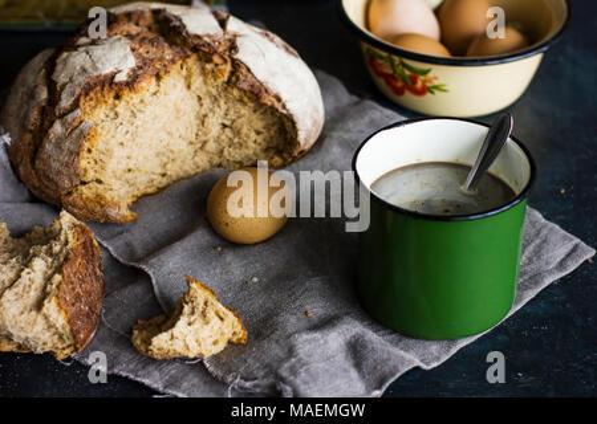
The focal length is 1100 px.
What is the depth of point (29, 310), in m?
0.572
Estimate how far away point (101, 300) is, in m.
0.613
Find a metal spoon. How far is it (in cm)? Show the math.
Position in the image: (488, 151)
Endpoints: (466, 192), (510, 114)
Size in the image = √((510 - 466)² + (192 - 114)²) = 90 px
True size ≈ 4.7 cm
Depth = focal length × true size / size in the image = 1100 × 4.7 / 90 = 57.4 cm
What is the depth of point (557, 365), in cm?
57.1
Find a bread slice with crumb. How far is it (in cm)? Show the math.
Position in the image: (190, 327)
Endpoints: (133, 342), (238, 316)
Size in the image = √((238 - 133)² + (342 - 316)²) = 108 px
True size ≈ 5.6 cm
Depth = focal length × true size / size in the image = 1100 × 5.6 / 108 = 57.0 cm
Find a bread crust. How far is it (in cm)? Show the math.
Position in the image: (82, 286)
Endpoints: (78, 351), (84, 225)
Size in the image = √((84 - 78)² + (351 - 225)²) = 126 px
True size ≈ 6.8 cm
Depth = focal length × true size / size in the image = 1100 × 6.8 / 126 = 59.4 cm
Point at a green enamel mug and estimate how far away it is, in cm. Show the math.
Position in the image: (438, 245)
Endpoints: (438, 338), (441, 118)
Size in the image = √((441 - 438)² + (338 - 118)²) = 220 px
True size ≈ 11.3 cm
Depth = focal length × true size / size in the image = 1100 × 11.3 / 220 = 56.5 cm
